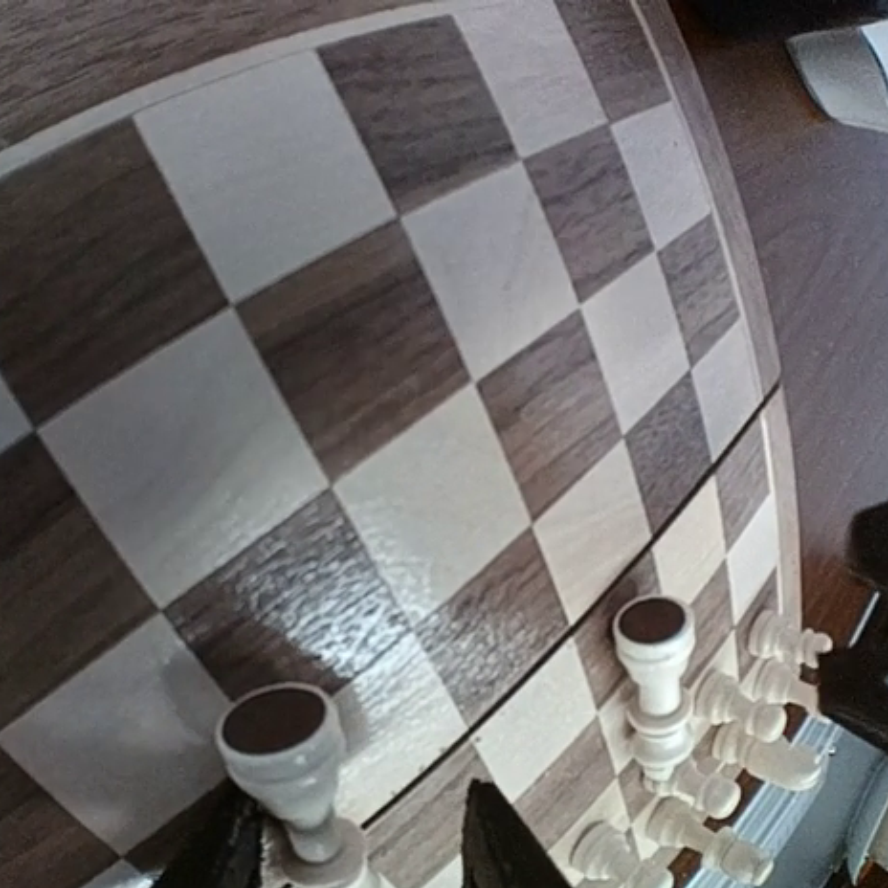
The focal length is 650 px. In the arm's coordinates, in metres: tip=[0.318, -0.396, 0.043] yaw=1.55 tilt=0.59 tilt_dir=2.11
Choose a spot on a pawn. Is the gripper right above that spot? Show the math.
Pawn: pixel (603, 856)
Going straight down, the gripper lands at: (358, 806)
Gap right in the image ≈ 0.077 m
Gap up in the image ≈ -0.052 m
Image right, in the arm's axes = (cos(yaw), sin(yaw)) = (cos(1.55), sin(1.55)) = (0.021, 1.000)
Image up, in the arm's axes = (-sin(yaw), cos(yaw)) = (-1.000, 0.021)
Move = gap right * image right + gap up * image up = 0.077 * (0.021, 1.000) + (-0.052) * (-1.000, 0.021) = (0.054, 0.076) m
Target = tip + move = (0.318, -0.396) + (0.054, 0.076) = (0.372, -0.320) m
Distance to move = sqrt(0.054^2 + 0.076^2) = 0.093 m
Lined up (within 0.02 m)? 0.093 >= 0.02, so no
